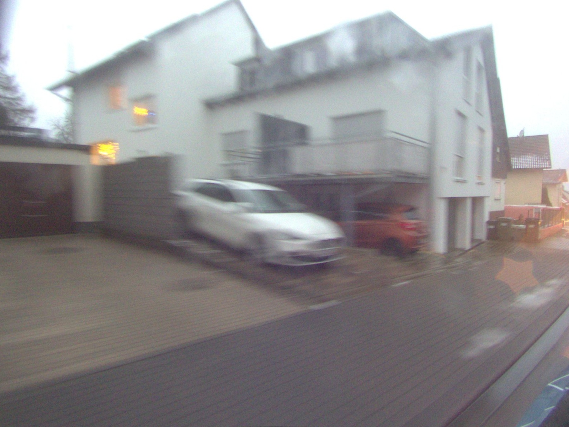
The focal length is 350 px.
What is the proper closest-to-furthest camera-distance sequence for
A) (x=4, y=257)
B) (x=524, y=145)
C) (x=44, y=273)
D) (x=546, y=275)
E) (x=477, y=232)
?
1. (x=44, y=273)
2. (x=4, y=257)
3. (x=546, y=275)
4. (x=477, y=232)
5. (x=524, y=145)

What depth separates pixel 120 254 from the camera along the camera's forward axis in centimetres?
791

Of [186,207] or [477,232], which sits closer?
[186,207]

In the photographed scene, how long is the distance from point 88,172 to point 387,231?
9.51 metres

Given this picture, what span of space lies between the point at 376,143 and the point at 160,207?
5583mm

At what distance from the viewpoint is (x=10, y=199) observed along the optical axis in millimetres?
10047

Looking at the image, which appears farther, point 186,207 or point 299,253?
point 186,207

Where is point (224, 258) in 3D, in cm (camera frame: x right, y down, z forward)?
(-121, 87, 703)

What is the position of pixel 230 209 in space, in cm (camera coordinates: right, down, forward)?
(-113, -9, 737)

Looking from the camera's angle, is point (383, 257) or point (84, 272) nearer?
point (84, 272)

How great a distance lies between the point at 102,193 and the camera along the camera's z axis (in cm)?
1149

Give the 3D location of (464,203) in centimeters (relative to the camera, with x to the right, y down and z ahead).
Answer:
(705, -38, 1404)

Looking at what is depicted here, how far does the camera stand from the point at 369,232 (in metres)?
9.79

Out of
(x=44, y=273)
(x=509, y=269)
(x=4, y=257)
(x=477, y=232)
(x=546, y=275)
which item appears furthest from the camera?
(x=477, y=232)

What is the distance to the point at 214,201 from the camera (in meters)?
7.86

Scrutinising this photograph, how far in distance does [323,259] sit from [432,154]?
6.19 m

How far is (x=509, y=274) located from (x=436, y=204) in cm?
320

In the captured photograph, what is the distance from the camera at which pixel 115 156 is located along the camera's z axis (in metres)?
17.8

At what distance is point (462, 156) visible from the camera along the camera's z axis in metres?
13.3

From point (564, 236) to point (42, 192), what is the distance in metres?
22.7

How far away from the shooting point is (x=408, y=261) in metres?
9.01

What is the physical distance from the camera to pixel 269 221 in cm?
661

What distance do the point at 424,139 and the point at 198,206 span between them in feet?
22.7
